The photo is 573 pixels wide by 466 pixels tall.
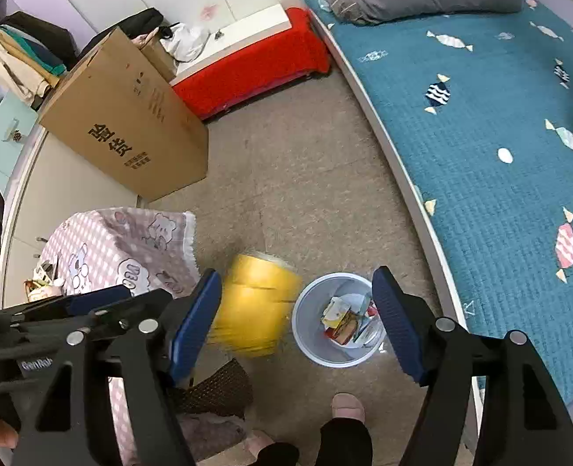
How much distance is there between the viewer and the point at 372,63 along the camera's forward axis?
0.678 metres

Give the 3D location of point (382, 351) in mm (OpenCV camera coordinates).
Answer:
(315, 406, 813)

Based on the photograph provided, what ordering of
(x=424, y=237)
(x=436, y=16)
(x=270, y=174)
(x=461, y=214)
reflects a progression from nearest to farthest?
(x=461, y=214)
(x=424, y=237)
(x=436, y=16)
(x=270, y=174)

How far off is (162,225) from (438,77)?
2.754ft

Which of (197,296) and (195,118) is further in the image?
(195,118)

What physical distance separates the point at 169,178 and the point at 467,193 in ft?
4.239

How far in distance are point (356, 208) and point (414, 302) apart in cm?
95.3

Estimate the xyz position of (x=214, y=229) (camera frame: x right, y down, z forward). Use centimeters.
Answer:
(-32.6, -1.4, 121.3)

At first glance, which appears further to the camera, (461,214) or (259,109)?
(259,109)

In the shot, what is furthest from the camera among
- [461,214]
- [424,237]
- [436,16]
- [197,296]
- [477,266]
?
[436,16]

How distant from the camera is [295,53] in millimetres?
1118

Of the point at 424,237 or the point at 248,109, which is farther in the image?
the point at 248,109

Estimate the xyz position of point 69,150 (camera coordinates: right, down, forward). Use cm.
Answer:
(-104.2, -34.7, 94.3)

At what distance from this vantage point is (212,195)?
1287mm

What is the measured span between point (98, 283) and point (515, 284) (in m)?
0.742

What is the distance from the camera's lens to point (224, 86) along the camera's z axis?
1229 mm

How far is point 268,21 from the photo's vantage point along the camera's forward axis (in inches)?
41.15

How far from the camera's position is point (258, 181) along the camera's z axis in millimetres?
1215

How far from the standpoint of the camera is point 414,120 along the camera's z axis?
57.2 cm

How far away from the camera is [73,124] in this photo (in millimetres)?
815

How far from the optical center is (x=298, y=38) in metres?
1.040

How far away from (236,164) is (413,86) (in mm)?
914

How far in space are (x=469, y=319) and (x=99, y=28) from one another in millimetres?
2022
